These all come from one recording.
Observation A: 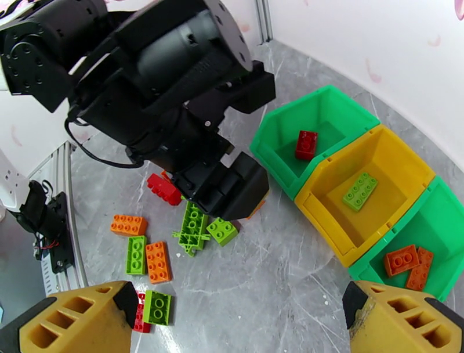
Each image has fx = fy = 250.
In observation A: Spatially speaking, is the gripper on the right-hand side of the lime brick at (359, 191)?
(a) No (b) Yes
a
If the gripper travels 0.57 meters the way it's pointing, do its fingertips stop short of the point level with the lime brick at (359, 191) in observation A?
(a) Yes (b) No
b
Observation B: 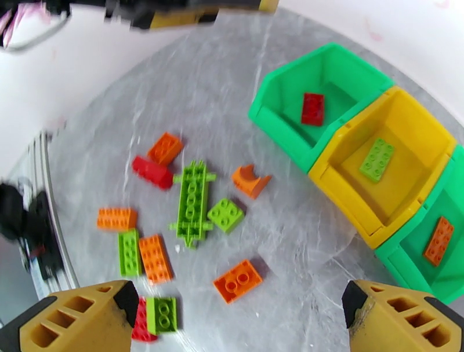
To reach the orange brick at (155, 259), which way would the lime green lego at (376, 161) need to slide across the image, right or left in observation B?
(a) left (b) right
a
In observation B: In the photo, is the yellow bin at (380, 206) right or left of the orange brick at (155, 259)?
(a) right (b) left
a
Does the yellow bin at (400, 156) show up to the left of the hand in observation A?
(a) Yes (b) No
b
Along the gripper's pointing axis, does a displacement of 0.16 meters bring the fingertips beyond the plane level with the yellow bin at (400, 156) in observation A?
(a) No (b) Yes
a
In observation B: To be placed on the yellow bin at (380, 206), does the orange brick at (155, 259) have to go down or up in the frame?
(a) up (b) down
a
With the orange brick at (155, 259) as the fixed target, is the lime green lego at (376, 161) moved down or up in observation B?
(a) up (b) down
b
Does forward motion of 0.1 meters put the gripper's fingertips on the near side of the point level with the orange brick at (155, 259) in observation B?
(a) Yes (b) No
a
